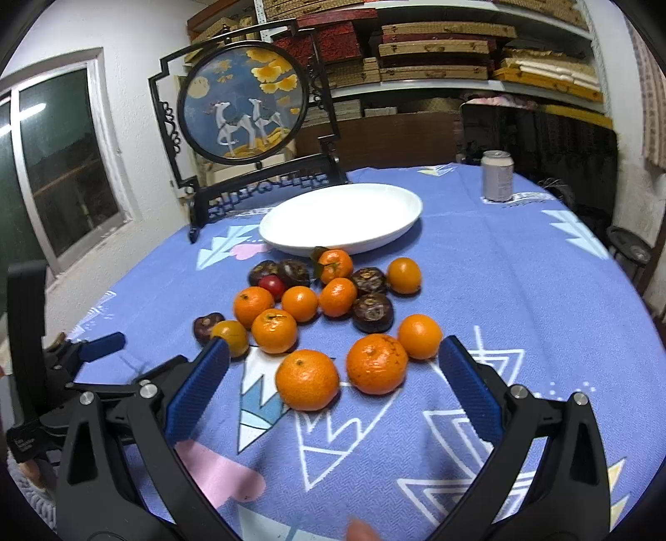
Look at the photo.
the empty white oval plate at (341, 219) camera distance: 42.8 cm
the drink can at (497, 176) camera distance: 37.4 cm
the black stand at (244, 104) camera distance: 46.5 cm
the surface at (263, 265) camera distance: 31.3 cm
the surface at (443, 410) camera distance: 14.3 cm
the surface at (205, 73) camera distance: 40.1 cm
